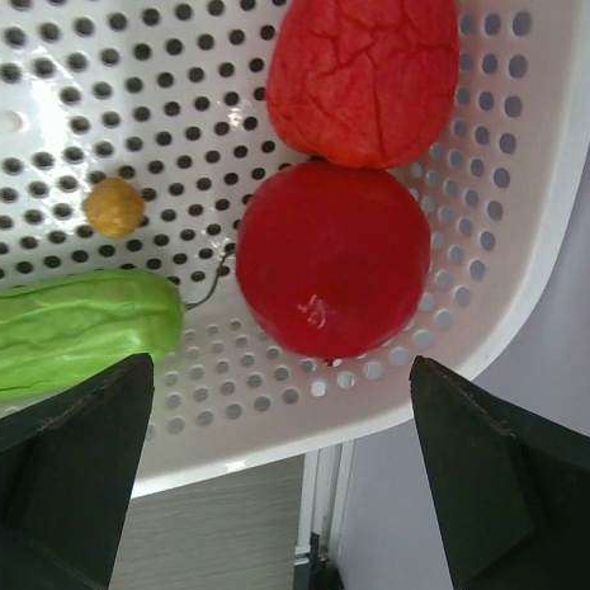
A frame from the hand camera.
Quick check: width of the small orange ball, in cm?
2
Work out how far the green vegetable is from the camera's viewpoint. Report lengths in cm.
18
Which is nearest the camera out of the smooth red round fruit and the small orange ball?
smooth red round fruit
